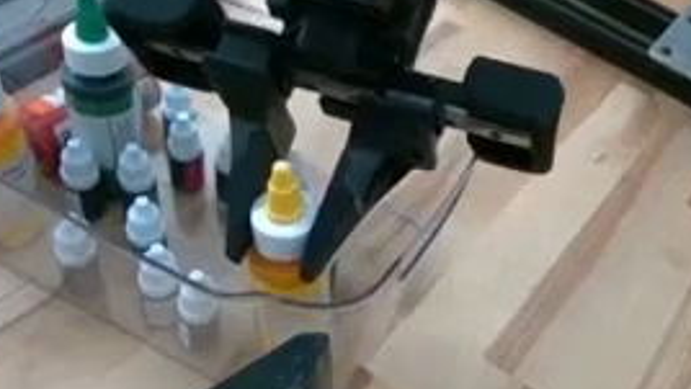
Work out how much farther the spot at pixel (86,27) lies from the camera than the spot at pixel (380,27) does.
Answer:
8.8 cm.
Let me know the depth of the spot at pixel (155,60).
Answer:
37.7 cm.
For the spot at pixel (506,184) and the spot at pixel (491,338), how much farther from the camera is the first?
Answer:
7.7 cm.
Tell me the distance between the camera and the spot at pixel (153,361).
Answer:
41.2 cm.
